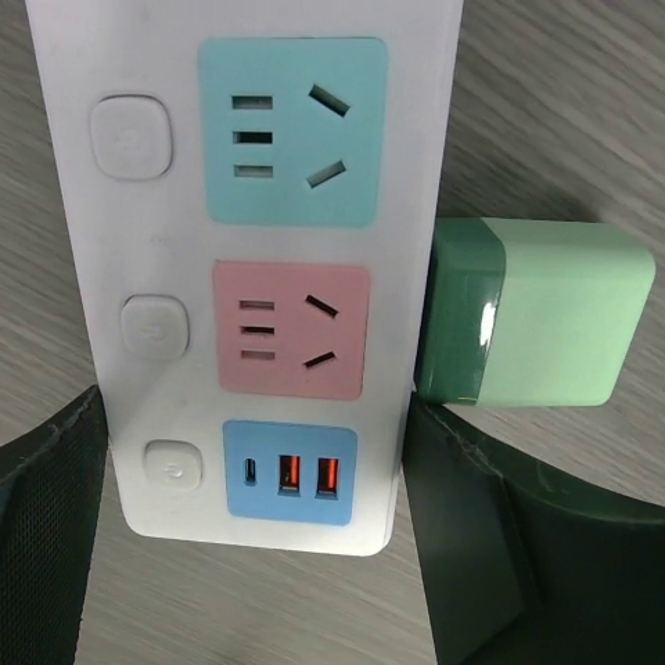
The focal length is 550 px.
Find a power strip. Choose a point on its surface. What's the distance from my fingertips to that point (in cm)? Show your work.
Where the fingertips would meet: at (263, 402), depth ≈ 14.9 cm
Power strip: at (248, 146), depth ≈ 10.1 cm
Ahead = object depth - fingertip depth = 10.1 - 14.9 = -4.8 cm
Right of the fingertips ≈ -0.2 cm
Down from the fingertips ≈ -5.3 cm
Total distance = √(ahead² + right² + down²) = √((-4.8)² + (-0.2)² + (-5.3)²) = 7.2 cm
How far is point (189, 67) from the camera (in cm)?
9.6
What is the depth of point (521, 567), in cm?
8.2
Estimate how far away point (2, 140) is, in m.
0.14
